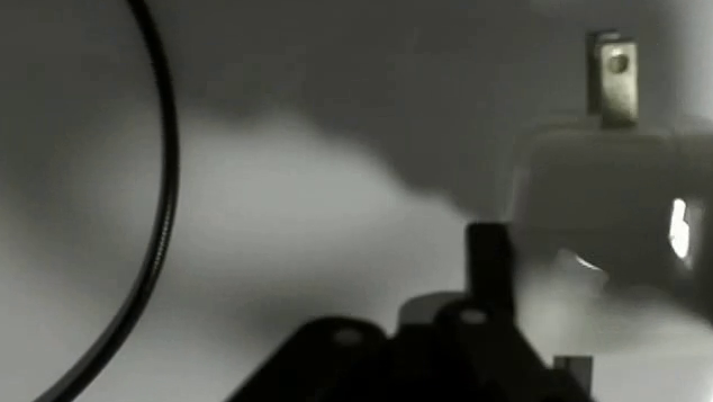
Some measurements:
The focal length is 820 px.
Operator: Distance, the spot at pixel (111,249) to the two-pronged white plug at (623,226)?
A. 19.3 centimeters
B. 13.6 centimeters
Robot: B. 13.6 centimeters
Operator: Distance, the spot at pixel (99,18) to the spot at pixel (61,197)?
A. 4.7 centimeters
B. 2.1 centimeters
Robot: A. 4.7 centimeters
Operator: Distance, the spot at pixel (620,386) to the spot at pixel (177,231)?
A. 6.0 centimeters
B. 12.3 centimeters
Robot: B. 12.3 centimeters
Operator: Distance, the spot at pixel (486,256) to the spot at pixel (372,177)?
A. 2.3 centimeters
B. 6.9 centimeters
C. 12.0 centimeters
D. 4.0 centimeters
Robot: B. 6.9 centimeters
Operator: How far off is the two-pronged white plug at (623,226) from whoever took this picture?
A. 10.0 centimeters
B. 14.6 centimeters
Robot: B. 14.6 centimeters
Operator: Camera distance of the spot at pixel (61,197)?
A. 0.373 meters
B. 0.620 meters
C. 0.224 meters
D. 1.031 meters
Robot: C. 0.224 meters
